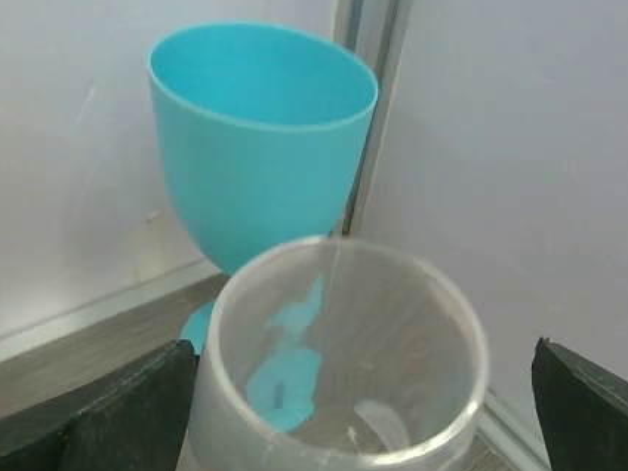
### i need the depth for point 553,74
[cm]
27.1 centimetres

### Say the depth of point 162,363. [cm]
13.0 centimetres

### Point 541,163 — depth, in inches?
11.4 inches

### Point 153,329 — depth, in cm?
33.6 centimetres

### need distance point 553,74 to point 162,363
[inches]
9.0 inches

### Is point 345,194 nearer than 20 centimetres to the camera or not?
no

